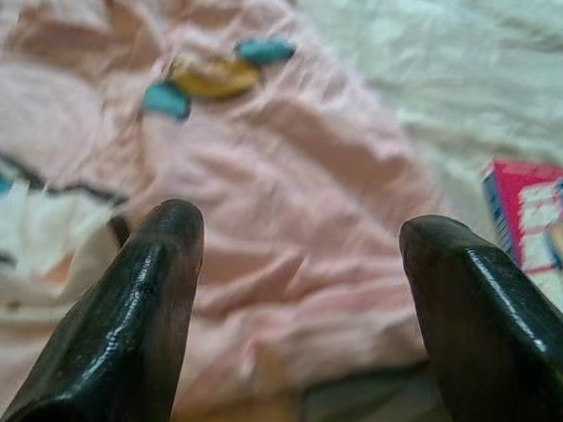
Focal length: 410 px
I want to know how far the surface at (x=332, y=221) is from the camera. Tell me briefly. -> Roughly 0.238 m.
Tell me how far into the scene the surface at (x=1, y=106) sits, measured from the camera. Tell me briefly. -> I'd estimate 0.290 m.
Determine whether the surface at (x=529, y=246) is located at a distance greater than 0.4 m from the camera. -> No
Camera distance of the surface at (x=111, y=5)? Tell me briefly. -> Looks like 0.365 m.
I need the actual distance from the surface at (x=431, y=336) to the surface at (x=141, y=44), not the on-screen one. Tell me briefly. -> It comes to 0.345 m.
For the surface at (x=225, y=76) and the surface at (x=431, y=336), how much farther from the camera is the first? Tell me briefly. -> It's 0.206 m deeper.
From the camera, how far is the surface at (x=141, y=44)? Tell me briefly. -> I'd estimate 0.345 m.
